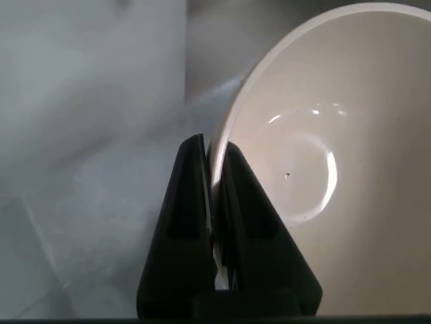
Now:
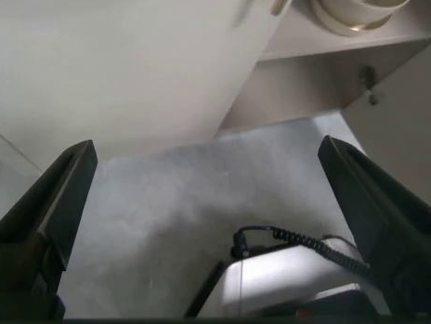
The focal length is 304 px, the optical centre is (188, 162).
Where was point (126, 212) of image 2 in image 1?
[118, 208]
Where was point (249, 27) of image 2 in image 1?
[142, 4]
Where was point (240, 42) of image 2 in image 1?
[142, 23]
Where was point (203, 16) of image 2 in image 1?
[66, 17]
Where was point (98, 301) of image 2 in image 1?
[115, 299]
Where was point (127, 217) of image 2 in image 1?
[120, 213]
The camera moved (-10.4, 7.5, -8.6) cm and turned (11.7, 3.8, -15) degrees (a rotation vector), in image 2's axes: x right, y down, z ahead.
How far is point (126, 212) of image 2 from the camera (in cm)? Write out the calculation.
Match in image 1: (118, 208)
Lens distortion: small
With the camera's turn undone = (118, 208) rotated by (-11.7, -3.8, 15) degrees = (74, 251)
Parallax in x = 74 - 126 = -52 px
Pixels from centre = 74 - 188 = -114 px
Depth = (focal length · move right - pixels from centre · move ahead) / parallax = (304 · (-10.4) - (-114) · (-8.6)) / (-52) = (-3161.6 - 980.4) / (-52) = -4142 / (-52) = 79.7 cm
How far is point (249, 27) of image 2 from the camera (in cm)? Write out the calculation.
Match in image 1: (142, 4)
Lens distortion: small
With the camera's turn undone = (142, 4) rotated by (-11.7, -3.8, 15) degrees = (158, 66)
Parallax in x = 158 - 249 = -91 px
Pixels from centre = 158 - 188 = -30 px
Depth = (focal length · move right - pixels from centre · move ahead) / parallax = (304 · (-10.4) - (-30) · (-8.6)) / (-91) = (-3161.6 - 258) / (-91) = -3419.6 / (-91) = 37.6 cm
